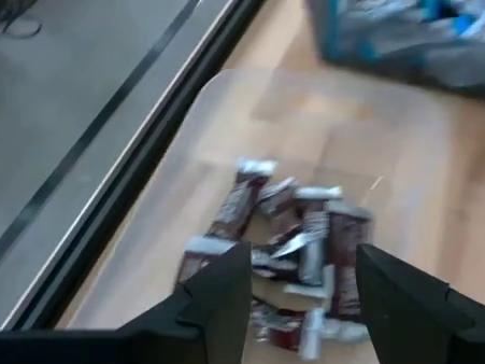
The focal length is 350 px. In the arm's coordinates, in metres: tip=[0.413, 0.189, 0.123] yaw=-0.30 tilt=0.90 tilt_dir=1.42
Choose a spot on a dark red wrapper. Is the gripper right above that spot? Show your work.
Dark red wrapper: pixel (254, 171)
Spot straight below the gripper: (324, 321)
Error right in the image ≈ -0.044 m
Error up in the image ≈ 0.109 m
Image right, in the arm's axes = (cos(yaw), sin(yaw)) = (cos(-0.30), sin(-0.30)) = (0.955, -0.296)
Image up, in the arm's axes = (-sin(yaw), cos(yaw)) = (0.296, 0.955)
Move = error right · image right + error up · image up = -0.044 · (0.955, -0.296) + 0.109 · (0.296, 0.955) = (-0.010, 0.117) m
Goal = tip + move = (0.413, 0.189) + (-0.010, 0.117) = (0.403, 0.306) m
Distance to move = √((-0.010)² + 0.117²) = 0.117 m
Lined up (within 0.02 m)? 0.117 ≥ 0.02, so no
